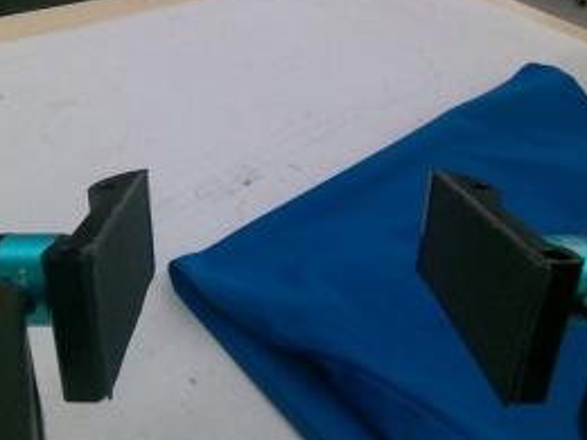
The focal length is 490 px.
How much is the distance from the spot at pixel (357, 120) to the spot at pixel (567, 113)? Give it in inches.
About 6.1 inches apart.

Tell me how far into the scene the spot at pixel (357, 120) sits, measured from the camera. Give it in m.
0.332 meters or so.

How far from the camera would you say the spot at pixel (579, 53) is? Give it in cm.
Close to 48.4 centimeters.

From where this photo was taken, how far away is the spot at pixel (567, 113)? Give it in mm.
Its depth is about 364 millimeters.

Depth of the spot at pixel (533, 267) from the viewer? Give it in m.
0.078 meters.

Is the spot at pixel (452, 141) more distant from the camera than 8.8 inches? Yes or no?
Yes

